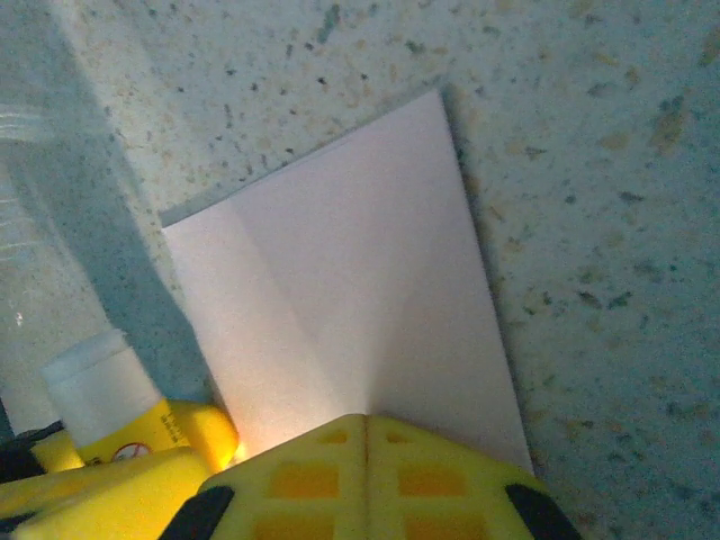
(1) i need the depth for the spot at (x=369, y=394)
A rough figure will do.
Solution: ~10cm
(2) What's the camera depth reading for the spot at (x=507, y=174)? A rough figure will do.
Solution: ~7cm
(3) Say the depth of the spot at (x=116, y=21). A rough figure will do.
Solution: ~13cm
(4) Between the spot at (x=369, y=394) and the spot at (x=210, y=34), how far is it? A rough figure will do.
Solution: ~9cm
